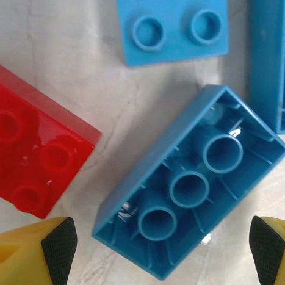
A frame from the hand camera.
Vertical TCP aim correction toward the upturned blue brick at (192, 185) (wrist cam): up
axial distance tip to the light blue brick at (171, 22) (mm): 7
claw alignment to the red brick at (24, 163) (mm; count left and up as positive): [44, 33]
